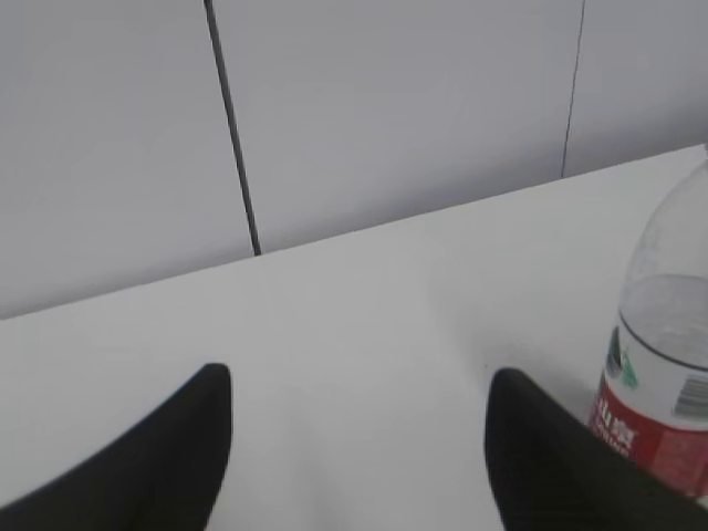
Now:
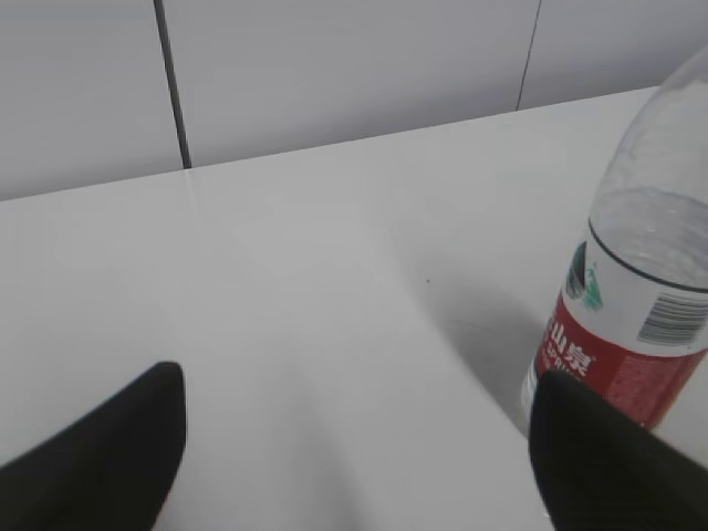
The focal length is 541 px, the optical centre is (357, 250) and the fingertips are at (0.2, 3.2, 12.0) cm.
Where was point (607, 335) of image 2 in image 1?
[646, 412]
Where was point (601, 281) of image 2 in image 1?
[634, 363]
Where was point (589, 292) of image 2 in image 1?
[625, 372]
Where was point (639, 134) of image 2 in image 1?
[658, 231]
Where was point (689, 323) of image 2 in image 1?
out of view
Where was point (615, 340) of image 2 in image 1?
[653, 415]
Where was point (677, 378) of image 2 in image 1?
out of view
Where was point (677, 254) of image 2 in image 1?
[705, 335]
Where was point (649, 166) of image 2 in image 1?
[673, 254]
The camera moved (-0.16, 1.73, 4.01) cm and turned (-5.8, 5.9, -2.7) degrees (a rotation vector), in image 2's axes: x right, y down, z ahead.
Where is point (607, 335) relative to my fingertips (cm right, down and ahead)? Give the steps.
Match in image 1: (646, 412)
Lens distortion: small
With the camera's turn undone = (646, 412) rotated by (5.8, -5.9, 2.7) degrees = (566, 359)
Parallax in x = 566 − 607 = -41 px
Pixels from centre = 566 − 357 = 209 px
Depth = (focal length × move right − pixels from centre × move ahead) ÷ parallax = (541 × (-0.16) − 209 × 4.01) ÷ (-41) = (-86.56 − 838.09) ÷ (-41) = -924.65 ÷ (-41) = 22.6 cm
Right of the camera ≈ 10.3 cm
Down from the camera ≈ 3.5 cm
Offset = (right, down, depth) − fingertips = (10.3, 3.5, 22.6) − (0.2, 3.2, 12.0) = (10.1, 0.3, 10.6) cm
Between the fingers? no
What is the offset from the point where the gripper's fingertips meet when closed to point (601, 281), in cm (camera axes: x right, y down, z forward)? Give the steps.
Match in image 1: (634, 363)
Lens distortion: small
With the camera's turn undone = (634, 363) rotated by (5.8, -5.9, 2.7) degrees = (559, 314)
Parallax in x = 559 − 601 = -42 px
Pixels from centre = 559 − 357 = 202 px
Depth = (focal length × move right − pixels from centre × move ahead) ÷ parallax = (541 × (-0.16) − 202 × 4.01) ÷ (-42) = (-86.56 − 810.02) ÷ (-42) = -896.58 ÷ (-42) = 21.3 cm
Right of the camera ≈ 9.5 cm
Down from the camera ≈ 1.2 cm
Offset = (right, down, depth) − fingertips = (9.5, 1.2, 21.3) − (0.2, 3.2, 12.0) = (9.3, -2.0, 9.3) cm
Between the fingers? no
